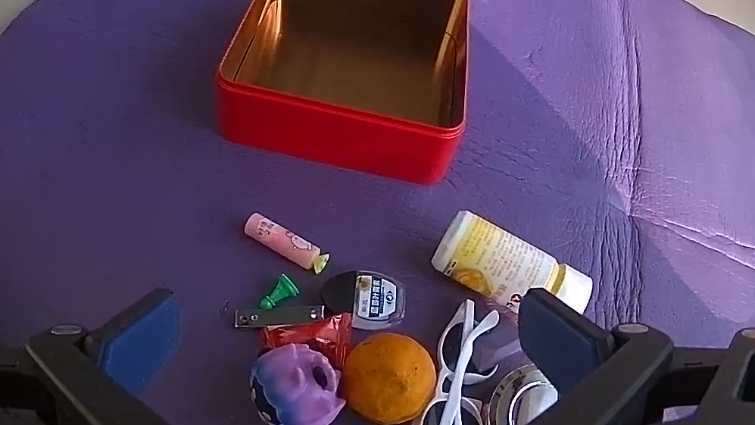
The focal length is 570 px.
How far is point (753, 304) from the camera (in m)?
0.411
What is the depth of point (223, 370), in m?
0.330
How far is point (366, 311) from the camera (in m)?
0.350
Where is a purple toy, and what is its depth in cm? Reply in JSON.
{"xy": [295, 384], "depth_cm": 28.2}
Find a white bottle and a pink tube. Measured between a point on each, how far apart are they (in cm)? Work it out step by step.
White bottle: pixel (480, 254), depth ≈ 35.8 cm
Pink tube: pixel (262, 227), depth ≈ 37.8 cm
Gap across the image ≈ 14.5 cm
Depth gap = 37.8 - 35.8 = 2.0 cm
Straight-line distance = √(gap across the image² + depth gap²) = √(14.5² + 2.0²) = 14.6 cm
